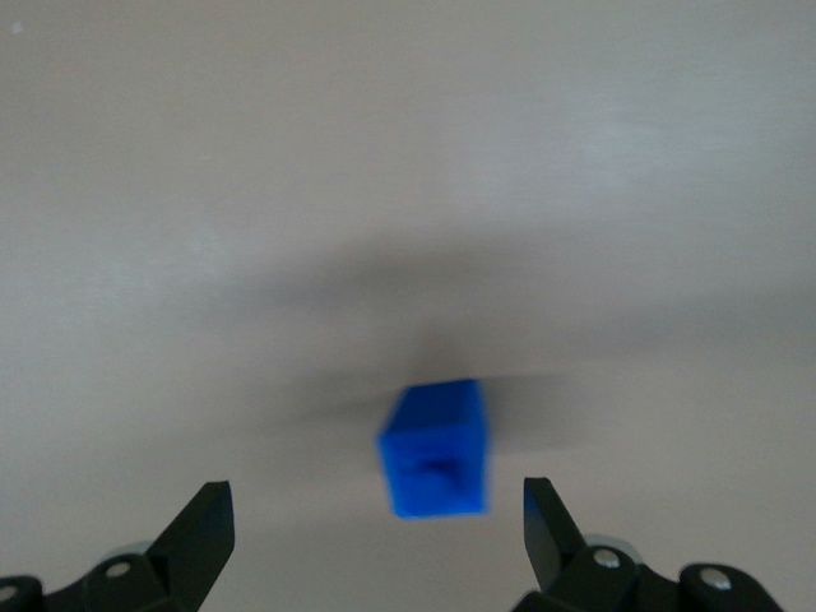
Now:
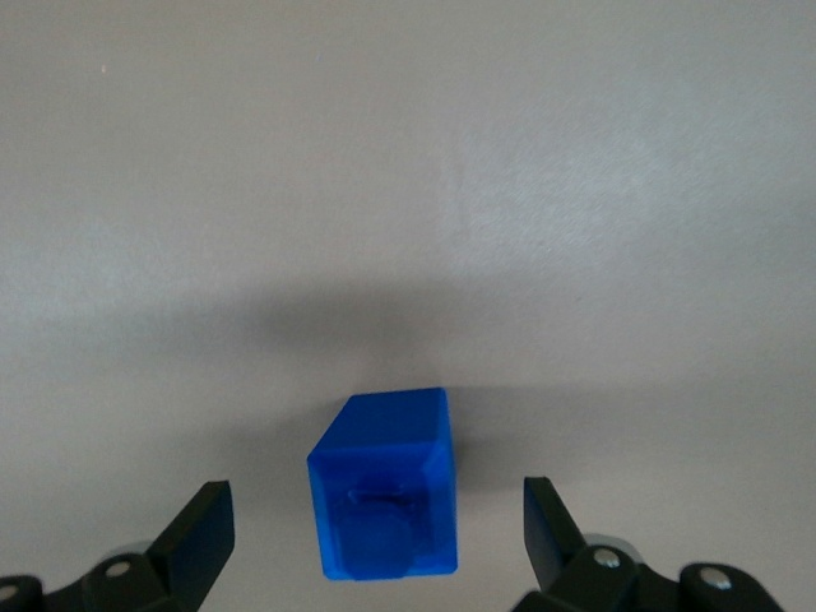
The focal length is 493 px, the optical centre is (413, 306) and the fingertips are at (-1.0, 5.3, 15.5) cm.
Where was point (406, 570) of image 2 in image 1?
[450, 512]
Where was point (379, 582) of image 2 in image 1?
[433, 519]
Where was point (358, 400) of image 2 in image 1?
[412, 393]
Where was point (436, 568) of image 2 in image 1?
[474, 510]
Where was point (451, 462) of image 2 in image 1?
[483, 436]
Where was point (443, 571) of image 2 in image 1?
[479, 513]
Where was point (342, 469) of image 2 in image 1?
[402, 445]
